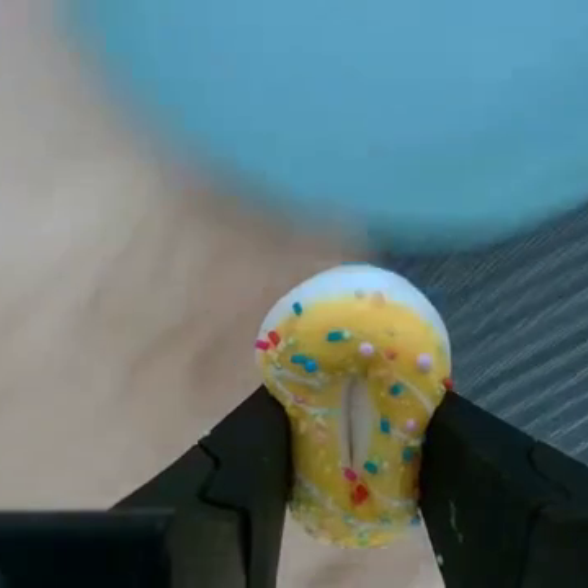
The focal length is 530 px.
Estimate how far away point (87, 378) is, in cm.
15.7
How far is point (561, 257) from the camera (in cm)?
17.2
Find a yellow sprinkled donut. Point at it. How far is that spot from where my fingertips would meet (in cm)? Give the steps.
Where the fingertips would meet: at (342, 391), depth ≈ 11.0 cm
Yellow sprinkled donut: at (351, 340), depth ≈ 8.9 cm
Ahead = object depth - fingertip depth = 8.9 - 11.0 = -2.1 cm
Right of the fingertips ≈ 0.0 cm
Down from the fingertips ≈ -1.2 cm
Distance = sqrt(ahead^2 + right^2 + down^2) = sqrt((-2.1)^2 + 0.0^2 + (-1.2)^2) = 2.4 cm
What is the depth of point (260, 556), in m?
0.071
